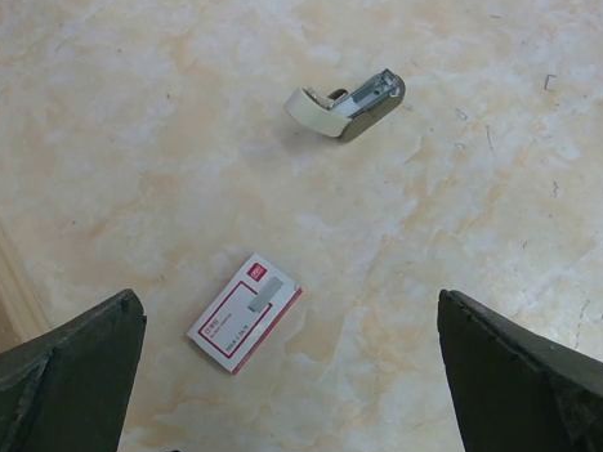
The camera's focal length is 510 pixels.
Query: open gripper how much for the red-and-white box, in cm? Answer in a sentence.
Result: The physical width of the red-and-white box comes out to 3.9 cm.
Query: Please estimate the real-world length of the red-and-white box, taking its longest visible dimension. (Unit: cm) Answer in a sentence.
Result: The span of the red-and-white box along its longest direction is 6.7 cm.
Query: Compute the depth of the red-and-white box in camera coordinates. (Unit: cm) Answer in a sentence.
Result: The distance between the lens and the red-and-white box is 31.6 cm.
